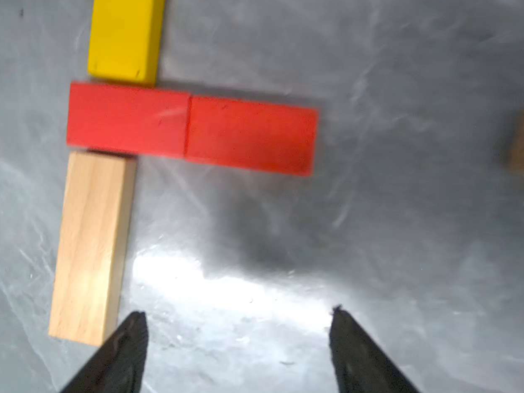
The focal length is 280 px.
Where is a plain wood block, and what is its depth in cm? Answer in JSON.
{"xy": [91, 247], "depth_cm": 14.0}
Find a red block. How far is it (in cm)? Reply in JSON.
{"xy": [128, 121], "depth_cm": 13.6}
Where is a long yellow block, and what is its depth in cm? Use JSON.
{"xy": [128, 0], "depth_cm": 13.5}
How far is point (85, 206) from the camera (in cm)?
14.0
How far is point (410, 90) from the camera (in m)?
0.139
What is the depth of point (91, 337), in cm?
14.2
